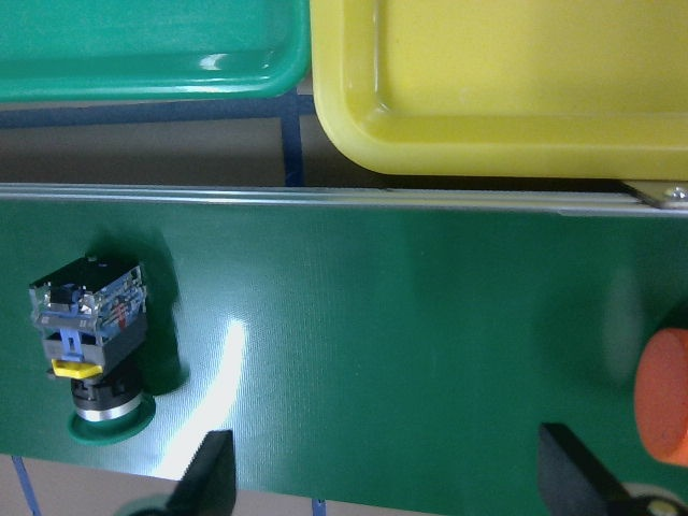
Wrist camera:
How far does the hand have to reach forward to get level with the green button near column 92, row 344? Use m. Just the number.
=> 0.045
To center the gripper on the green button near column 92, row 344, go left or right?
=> left
